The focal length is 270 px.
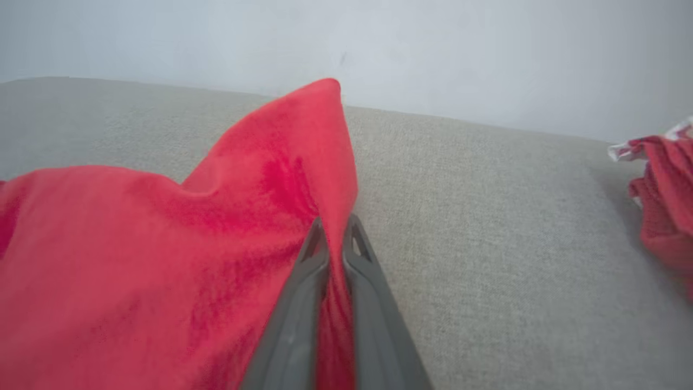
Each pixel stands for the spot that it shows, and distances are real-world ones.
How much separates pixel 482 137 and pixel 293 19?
325 mm

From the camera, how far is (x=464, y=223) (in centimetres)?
17.5

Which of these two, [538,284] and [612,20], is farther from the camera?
[612,20]

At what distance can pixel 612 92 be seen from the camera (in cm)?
35.0

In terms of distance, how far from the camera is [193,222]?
5.91 inches

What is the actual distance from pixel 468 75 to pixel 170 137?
1.271 feet

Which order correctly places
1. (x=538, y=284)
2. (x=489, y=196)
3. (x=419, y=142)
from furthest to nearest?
1. (x=419, y=142)
2. (x=489, y=196)
3. (x=538, y=284)

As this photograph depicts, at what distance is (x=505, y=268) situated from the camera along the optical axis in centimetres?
15.3

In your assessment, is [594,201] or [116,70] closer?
[594,201]

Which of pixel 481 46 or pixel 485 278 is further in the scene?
pixel 481 46

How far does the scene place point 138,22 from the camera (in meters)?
0.44

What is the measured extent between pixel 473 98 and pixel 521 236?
313 mm

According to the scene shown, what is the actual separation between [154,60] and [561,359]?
2.232 feet

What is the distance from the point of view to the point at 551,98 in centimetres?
37.6

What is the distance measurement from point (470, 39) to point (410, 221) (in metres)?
0.33

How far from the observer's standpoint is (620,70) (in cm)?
33.1

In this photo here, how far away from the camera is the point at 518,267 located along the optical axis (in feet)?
0.50

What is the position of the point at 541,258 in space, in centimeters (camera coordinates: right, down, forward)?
(11.6, 2.6, 15.8)

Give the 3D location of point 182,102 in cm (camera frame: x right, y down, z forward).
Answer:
(-16.8, -11.6, 26.9)

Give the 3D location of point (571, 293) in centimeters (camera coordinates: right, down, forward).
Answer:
(12.3, 4.3, 14.3)

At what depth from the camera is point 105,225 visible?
14.5 centimetres

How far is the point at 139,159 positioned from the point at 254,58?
32.8 cm

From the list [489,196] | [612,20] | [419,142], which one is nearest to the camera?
[489,196]
